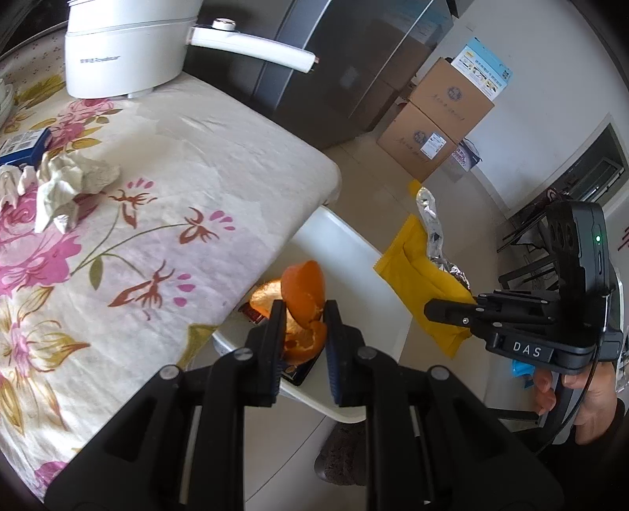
1. Find the distance between the spot at pixel x=263, y=210 and the camera.
a) 4.5 inches b) 8.7 inches
b) 8.7 inches
2. From this vantage point, how far off is the spot at pixel x=444, y=360?
a) 25.2 inches b) 16.0 inches c) 39.7 inches
a) 25.2 inches
3. between the spot at pixel x=119, y=235 and the spot at pixel x=271, y=90 which is further from camera
a) the spot at pixel x=271, y=90 b) the spot at pixel x=119, y=235
a) the spot at pixel x=271, y=90
4. Tell me the distance between the camera and the spot at pixel x=459, y=118.
a) 66.8 inches b) 32.6 inches c) 15.9 inches d) 7.7 inches
b) 32.6 inches
5. Length of the straight line joining the spot at pixel x=119, y=235 and the spot at pixel x=373, y=248?
a) 11.9 inches b) 17.0 inches
a) 11.9 inches
6. If I'm looking through this camera, how far away is the spot at pixel x=373, y=248?
a) 28.6 inches b) 42.6 inches c) 19.3 inches d) 12.9 inches
d) 12.9 inches
